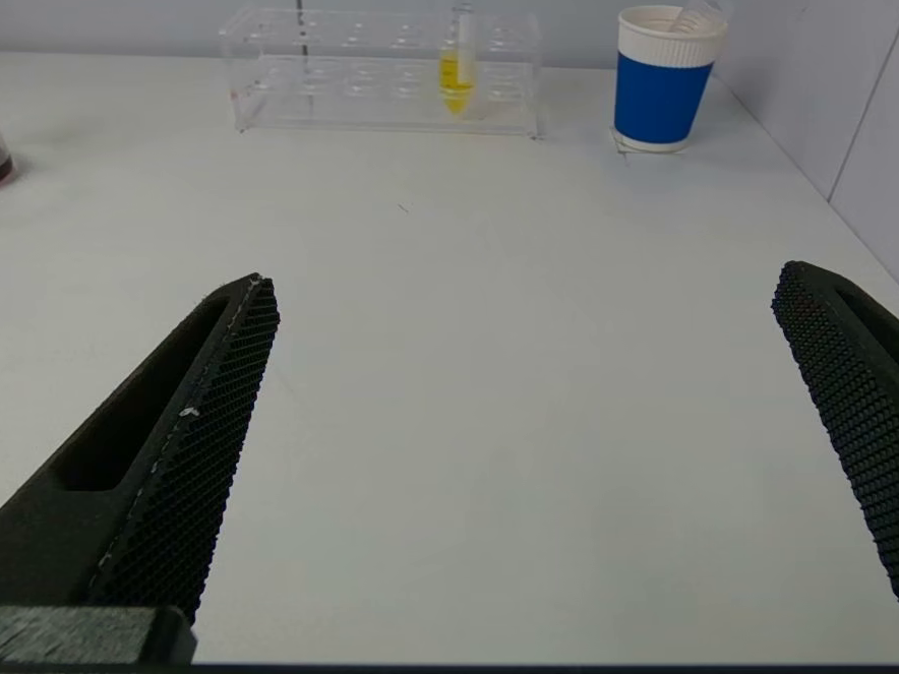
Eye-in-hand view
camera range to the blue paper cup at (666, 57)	45.6 cm.
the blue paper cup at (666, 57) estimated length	11.1 cm.
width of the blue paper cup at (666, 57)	6.3 cm.
